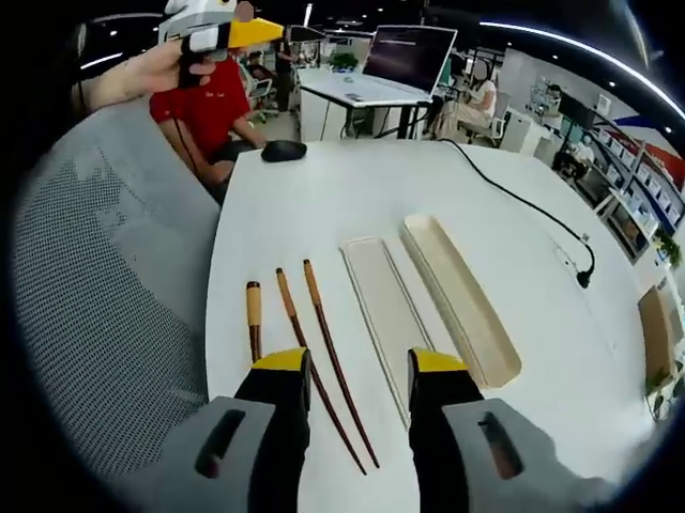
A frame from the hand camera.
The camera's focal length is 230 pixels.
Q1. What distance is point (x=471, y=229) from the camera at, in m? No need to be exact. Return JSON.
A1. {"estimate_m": 0.33}

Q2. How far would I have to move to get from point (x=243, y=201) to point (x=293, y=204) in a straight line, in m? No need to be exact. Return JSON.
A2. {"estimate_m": 0.09}

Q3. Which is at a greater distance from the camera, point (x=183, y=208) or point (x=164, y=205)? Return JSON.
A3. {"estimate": "point (x=183, y=208)"}

